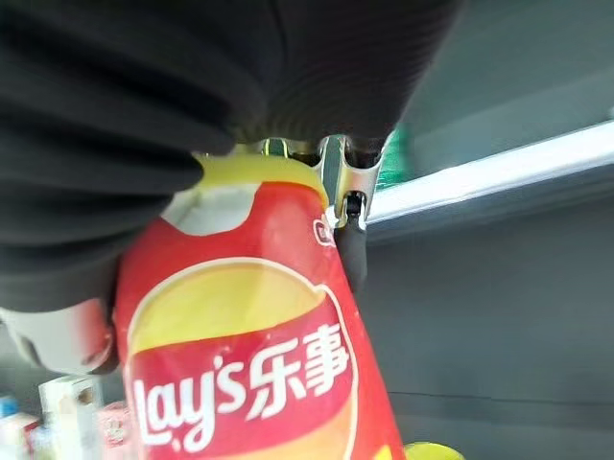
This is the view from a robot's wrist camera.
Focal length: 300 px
Question: What depth would a depth sensor at the camera report for the surface at (318, 303)?
A. 5 cm
B. 8 cm
Answer: B. 8 cm

Question: Work out how far the surface at (182, 265) is from the camera's viewpoint.
A. 7 cm
B. 13 cm
Answer: A. 7 cm

Question: Find which of the surface at (307, 242) and the surface at (78, 15) lies farther from the camera.
A. the surface at (78, 15)
B. the surface at (307, 242)
Answer: B. the surface at (307, 242)

Question: I need to know: is the surface at (107, 348) nearer the camera than the surface at (30, 132) is?
A. No
B. Yes
Answer: A. No

